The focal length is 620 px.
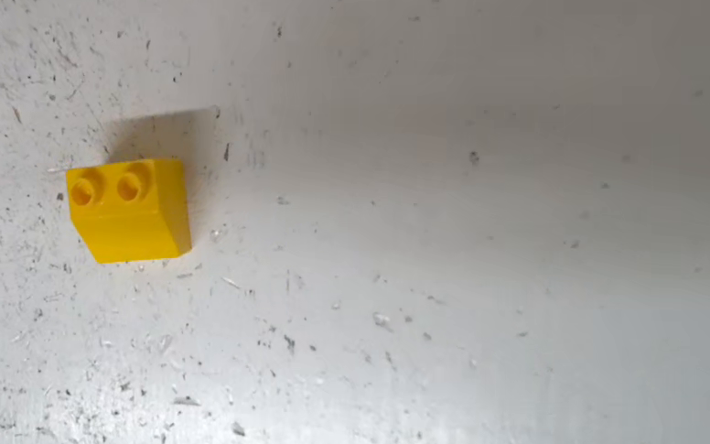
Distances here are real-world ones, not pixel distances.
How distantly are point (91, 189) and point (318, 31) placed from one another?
9.0cm

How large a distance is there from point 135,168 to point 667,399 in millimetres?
173

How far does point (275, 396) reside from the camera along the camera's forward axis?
22.0 centimetres

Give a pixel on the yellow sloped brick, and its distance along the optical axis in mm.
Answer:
(129,211), 184 mm

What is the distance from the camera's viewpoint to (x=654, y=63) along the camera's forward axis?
0.213 metres

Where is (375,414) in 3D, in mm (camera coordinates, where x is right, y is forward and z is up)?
(5, 220, -61)

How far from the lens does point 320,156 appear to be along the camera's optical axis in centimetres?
21.4

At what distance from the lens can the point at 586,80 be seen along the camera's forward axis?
0.700 feet

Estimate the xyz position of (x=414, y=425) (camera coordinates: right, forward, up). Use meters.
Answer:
(0.017, 0.220, -0.063)

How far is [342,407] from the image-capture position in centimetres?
22.0

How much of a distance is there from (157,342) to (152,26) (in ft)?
0.354

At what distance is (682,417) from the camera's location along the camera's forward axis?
8.67 inches

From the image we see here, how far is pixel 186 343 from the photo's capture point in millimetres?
218

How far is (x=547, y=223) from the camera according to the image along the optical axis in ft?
0.709

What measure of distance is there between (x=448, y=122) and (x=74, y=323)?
0.148 metres
